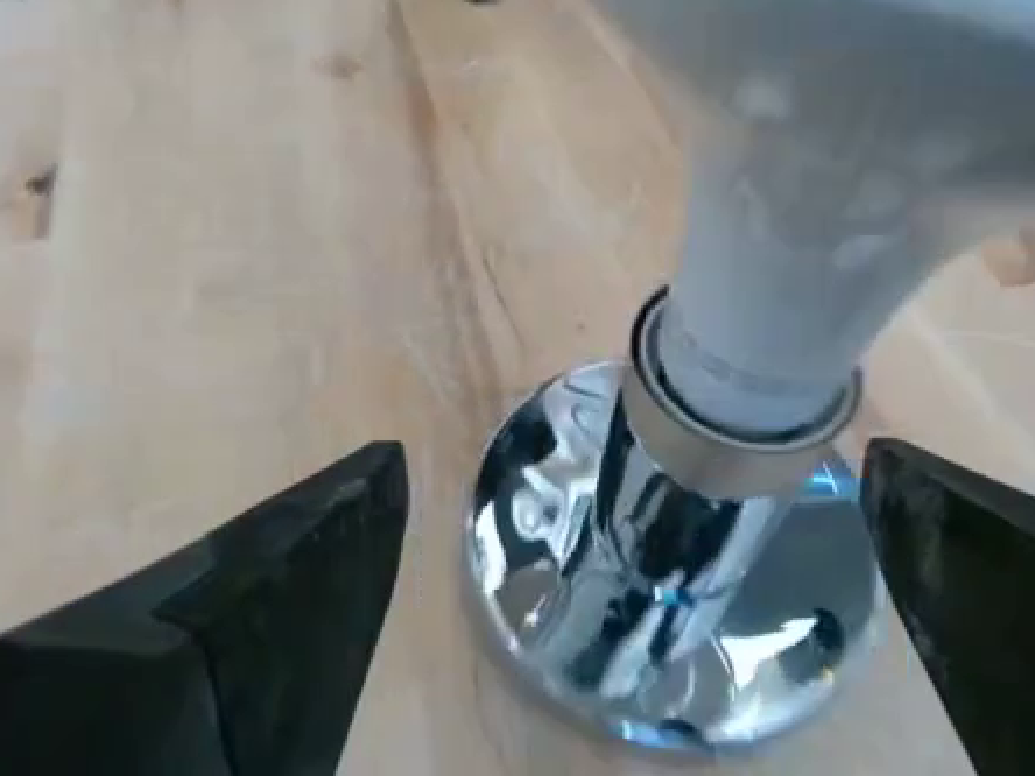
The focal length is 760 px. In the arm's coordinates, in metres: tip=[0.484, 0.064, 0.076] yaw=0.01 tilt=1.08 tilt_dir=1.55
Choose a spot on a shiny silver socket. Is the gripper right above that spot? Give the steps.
Shiny silver socket: at (677, 602)
Where the gripper would land: (606, 644)
Error right in the image ≈ 0.015 m
Error up in the image ≈ 0.008 m
Image right, in the arm's axes = (cos(yaw), sin(yaw)) = (cos(0.01), sin(0.01)) = (1.000, 0.010)
Image up, in the arm's axes = (-sin(yaw), cos(yaw)) = (-0.010, 1.000)
Move = error right × image right + error up × image up = 0.015 × (1.000, 0.010) + 0.008 × (-0.010, 1.000) = (0.015, 0.008) m
Goal = tip + move = (0.484, 0.064) + (0.015, 0.008) = (0.499, 0.072) m
Length of the move = √(0.015² + 0.008²) = 0.017 m
Lined up (within 0.02 m)? 0.017 < 0.02, so yes
